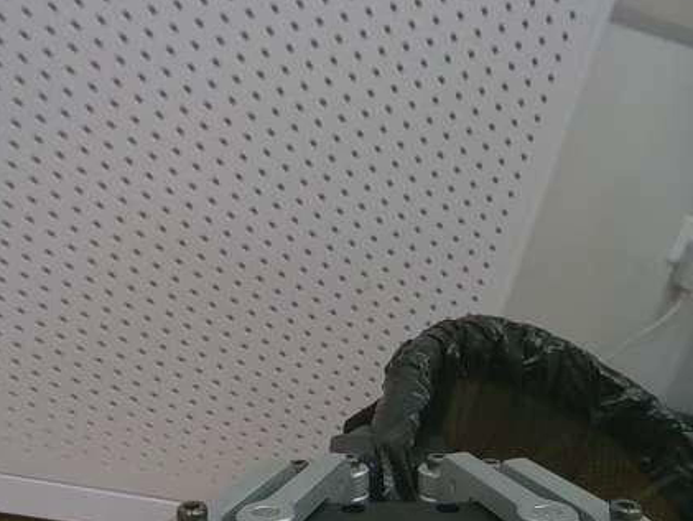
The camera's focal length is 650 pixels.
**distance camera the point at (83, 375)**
The camera sees the point at (83, 375) at a depth of 56.2 cm.

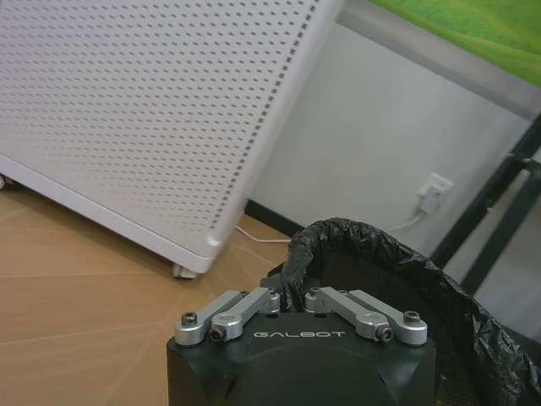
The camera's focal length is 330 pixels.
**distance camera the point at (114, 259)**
The camera sees the point at (114, 259) at a depth of 72.4 cm.

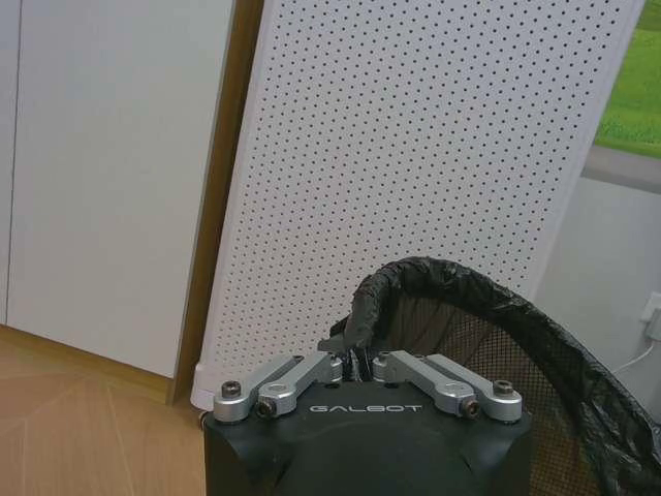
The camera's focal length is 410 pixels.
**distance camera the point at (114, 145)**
The camera sees the point at (114, 145) at a depth of 74.2 cm.

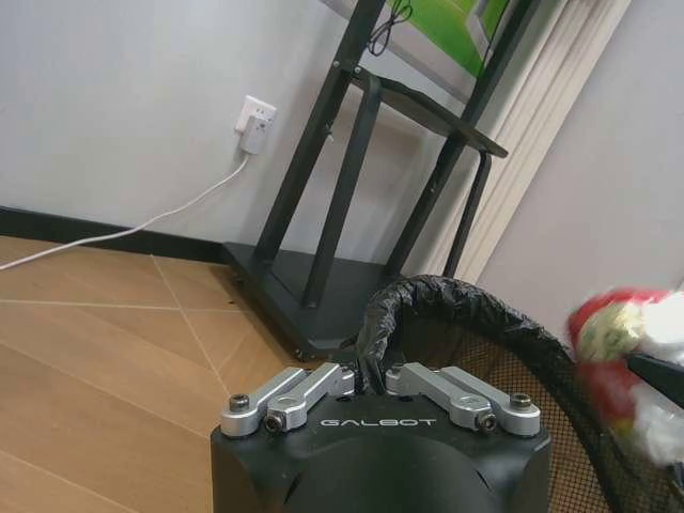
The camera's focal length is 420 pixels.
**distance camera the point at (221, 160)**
The camera sees the point at (221, 160) at a depth of 100.2 cm.

